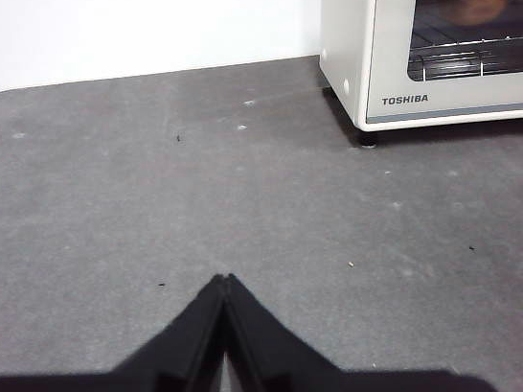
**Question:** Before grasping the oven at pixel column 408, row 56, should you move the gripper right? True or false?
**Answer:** True.

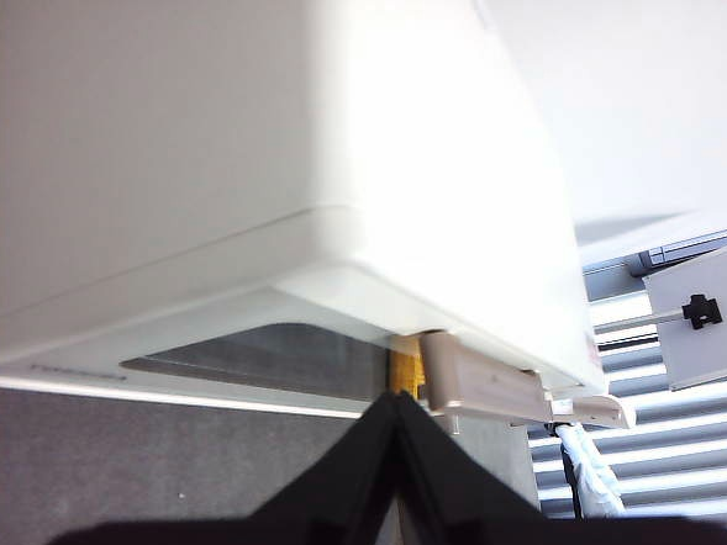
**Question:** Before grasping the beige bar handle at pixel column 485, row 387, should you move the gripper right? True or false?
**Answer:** True.

